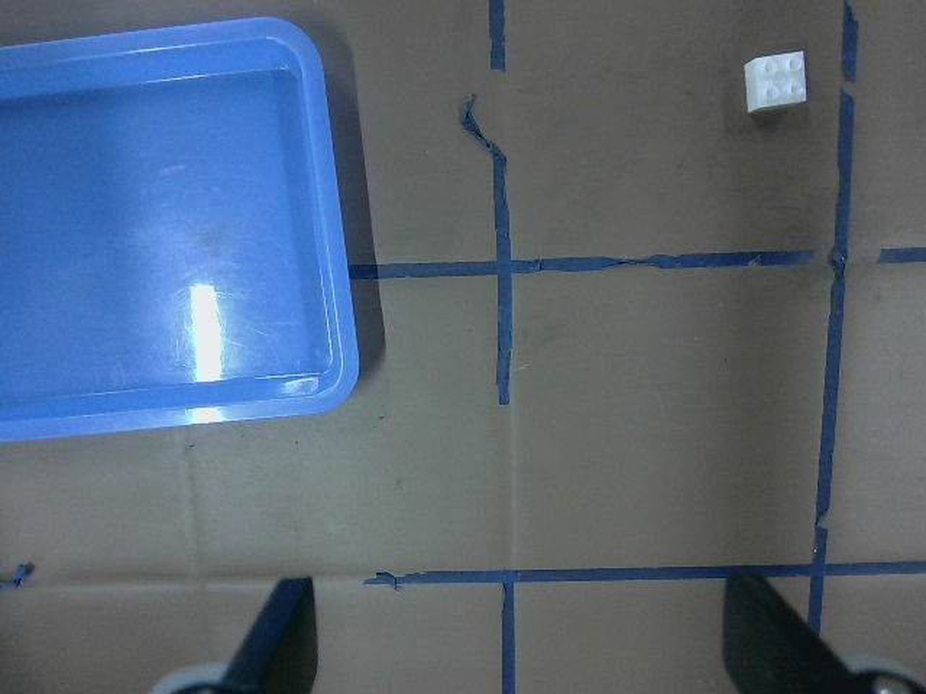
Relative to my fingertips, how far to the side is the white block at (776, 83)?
Right 189 millimeters.

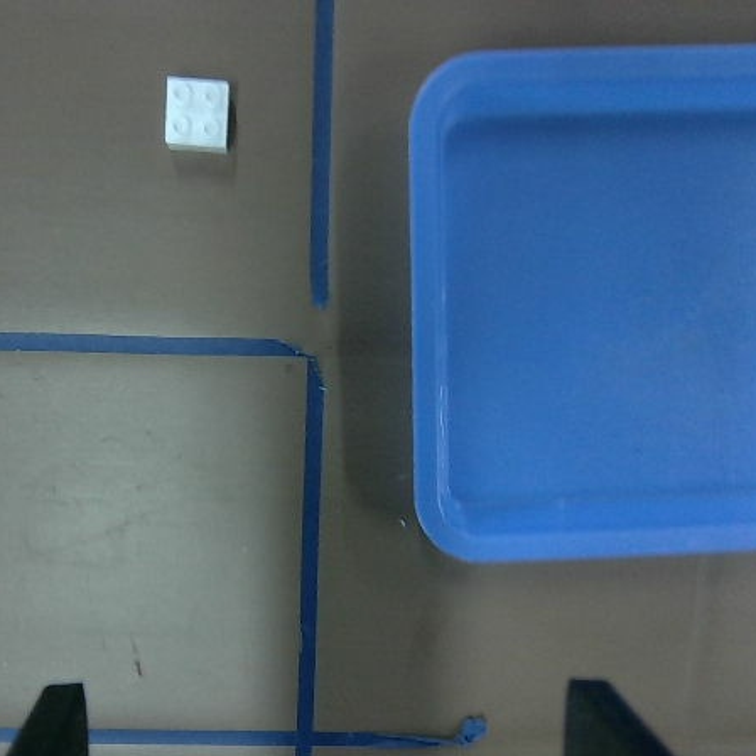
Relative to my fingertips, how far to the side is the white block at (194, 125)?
Left 52 millimeters.

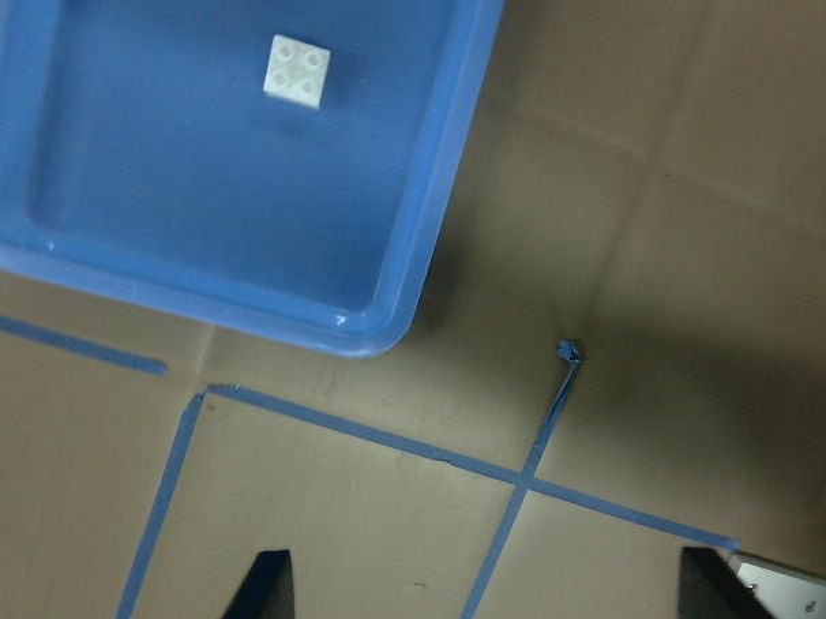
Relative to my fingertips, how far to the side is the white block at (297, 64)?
Left 97 millimeters.

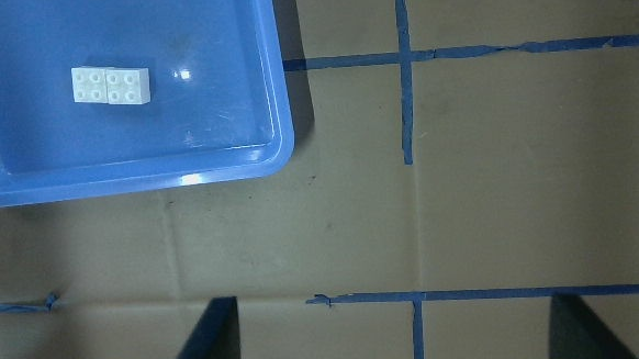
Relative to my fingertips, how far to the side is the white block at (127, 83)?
Left 222 millimeters.

